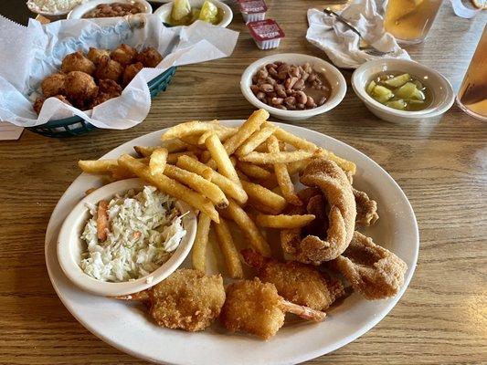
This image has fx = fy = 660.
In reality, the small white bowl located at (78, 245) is 10.2 centimetres wide.
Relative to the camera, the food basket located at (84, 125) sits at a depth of 61.4 centimetres.
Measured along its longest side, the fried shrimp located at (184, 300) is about 7.7 centimetres.
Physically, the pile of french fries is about 22.6 centimetres in length.
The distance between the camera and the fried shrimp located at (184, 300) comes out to 47.9 centimetres.
